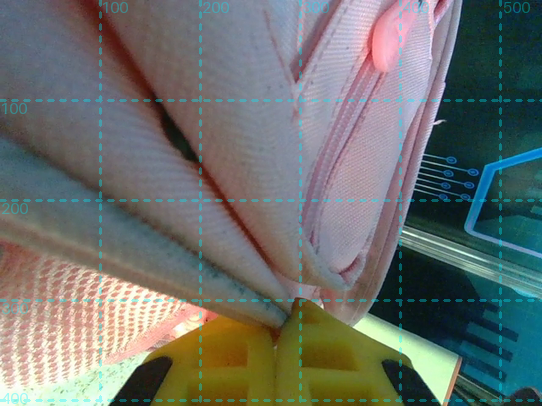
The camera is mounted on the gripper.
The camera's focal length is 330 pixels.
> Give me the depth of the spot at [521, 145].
50.3 cm
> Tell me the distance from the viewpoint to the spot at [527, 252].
66.5 cm
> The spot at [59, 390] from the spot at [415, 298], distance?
74.2 cm
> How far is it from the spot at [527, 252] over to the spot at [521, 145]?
28.6 cm
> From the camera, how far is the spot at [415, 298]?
75.9 cm
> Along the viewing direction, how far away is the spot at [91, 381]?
20.0 cm
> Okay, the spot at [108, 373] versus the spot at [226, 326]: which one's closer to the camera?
The spot at [226, 326]
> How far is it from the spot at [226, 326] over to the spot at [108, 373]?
18.3 cm
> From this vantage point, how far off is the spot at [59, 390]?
18.4 cm
